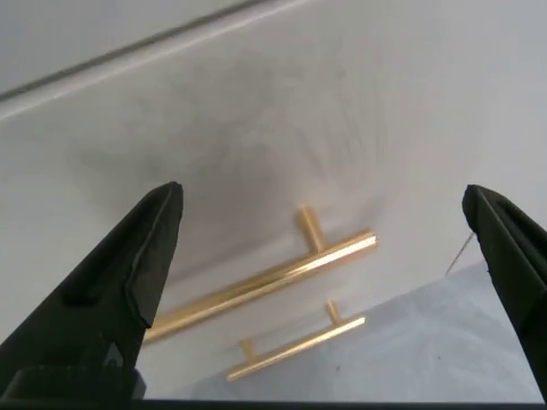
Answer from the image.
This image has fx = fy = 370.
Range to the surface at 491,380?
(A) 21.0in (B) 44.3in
(A) 21.0in
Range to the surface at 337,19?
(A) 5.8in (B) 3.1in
(A) 5.8in
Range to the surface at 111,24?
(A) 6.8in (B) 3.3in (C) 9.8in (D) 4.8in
(D) 4.8in
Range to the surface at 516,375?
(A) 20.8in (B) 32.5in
(A) 20.8in
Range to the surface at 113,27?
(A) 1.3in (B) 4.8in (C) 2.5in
(B) 4.8in
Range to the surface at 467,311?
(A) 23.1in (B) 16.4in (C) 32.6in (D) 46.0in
(A) 23.1in
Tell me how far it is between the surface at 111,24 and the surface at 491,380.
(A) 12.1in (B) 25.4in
(B) 25.4in
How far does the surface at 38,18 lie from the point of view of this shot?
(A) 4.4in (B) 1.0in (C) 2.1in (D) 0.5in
(A) 4.4in
